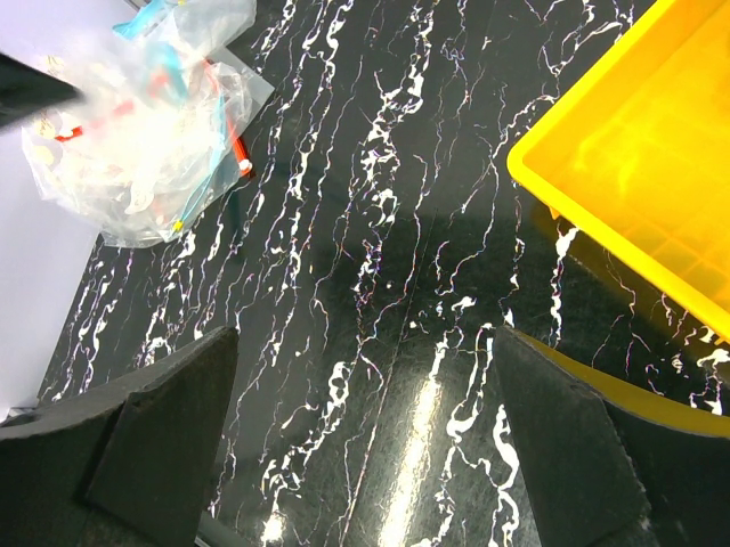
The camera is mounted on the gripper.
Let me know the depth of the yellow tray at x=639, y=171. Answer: 0.368m
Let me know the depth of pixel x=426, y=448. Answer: 0.394m
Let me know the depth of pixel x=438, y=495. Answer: 0.379m
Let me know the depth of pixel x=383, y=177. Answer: 0.494m
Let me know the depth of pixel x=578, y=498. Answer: 0.090m
